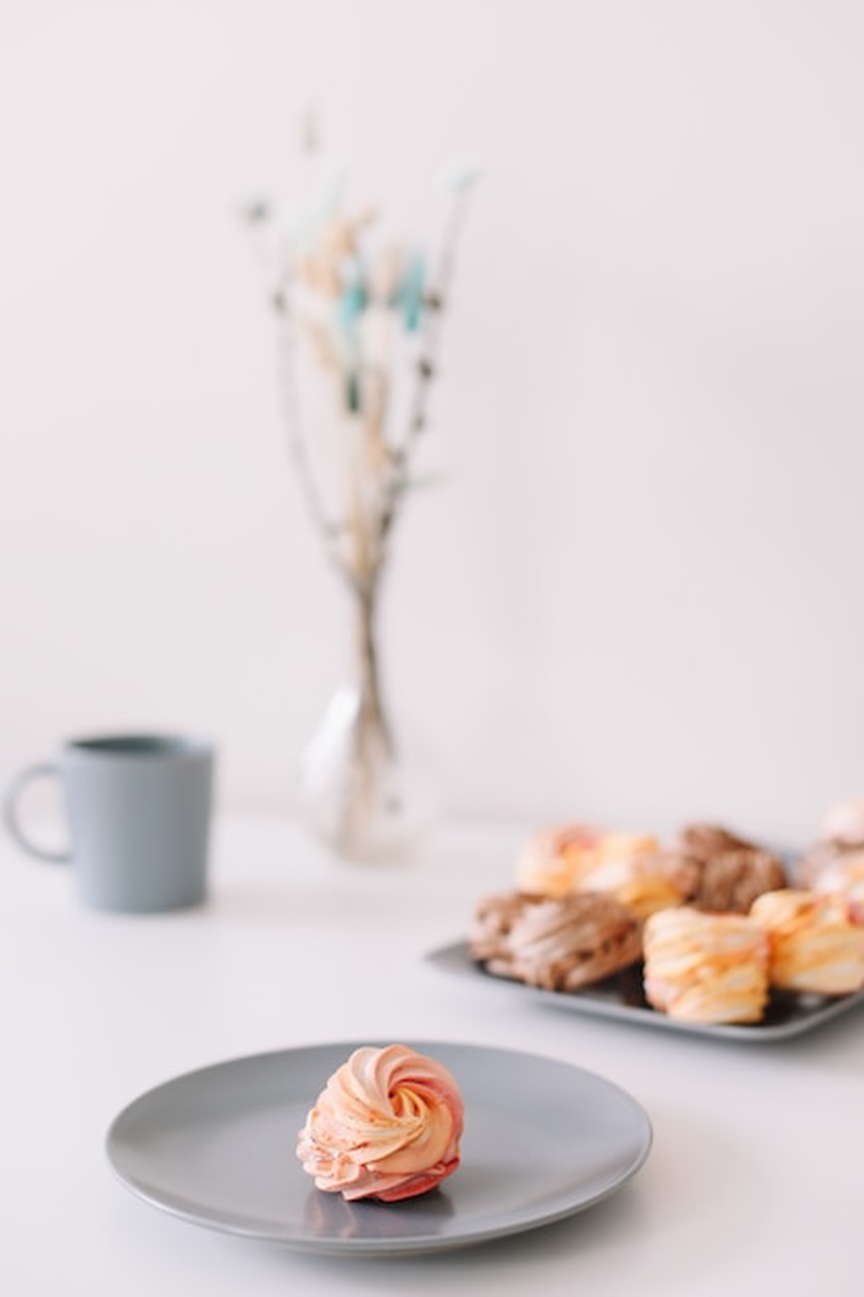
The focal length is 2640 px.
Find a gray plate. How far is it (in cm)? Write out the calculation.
Position in the image: (278, 1202)
Edges: (108, 1157), (647, 1148)
Apparent size = sqrt((647 - 108)^2 + (1157 - 1148)^2) = 539 px
True size: about 20.2 cm
Distance = focal length * true size / apparent size = 2640 * 20.2 / 539 = 98.9 cm
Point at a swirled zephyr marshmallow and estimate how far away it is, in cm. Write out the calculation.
Position in the image: (384, 1126)
Edges: (311, 1175), (454, 1080)
Apparent size = sqrt((454 - 311)^2 + (1175 - 1080)^2) = 172 px
True size: about 6.2 cm
Distance = focal length * true size / apparent size = 2640 * 6.2 / 172 = 95.2 cm
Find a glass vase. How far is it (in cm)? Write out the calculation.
Position in the image: (365, 763)
Edges: (355, 591), (371, 860)
Apparent size = sqrt((371 - 355)^2 + (860 - 591)^2) = 269 px
True size: about 16.0 cm
Distance = focal length * true size / apparent size = 2640 * 16.0 / 269 = 157.0 cm
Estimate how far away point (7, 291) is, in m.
1.862
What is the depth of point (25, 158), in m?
1.845
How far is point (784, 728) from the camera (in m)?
1.662
